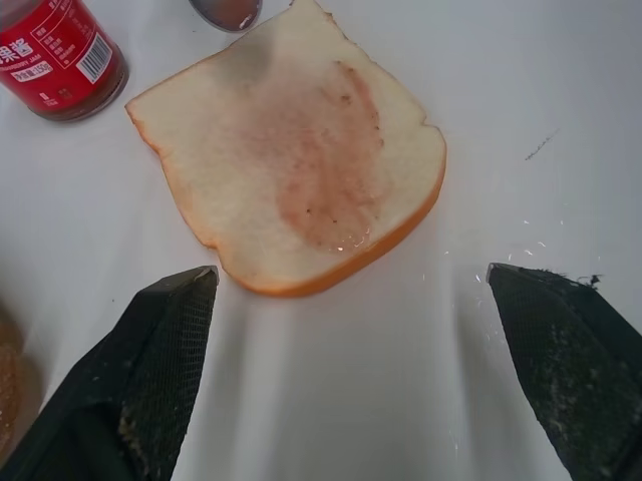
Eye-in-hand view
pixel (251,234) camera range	14.9 centimetres.
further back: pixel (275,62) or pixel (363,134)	Pixel (275,62).
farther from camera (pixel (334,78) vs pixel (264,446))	Pixel (334,78).
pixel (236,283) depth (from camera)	15.7 centimetres.
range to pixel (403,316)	13.9 centimetres.
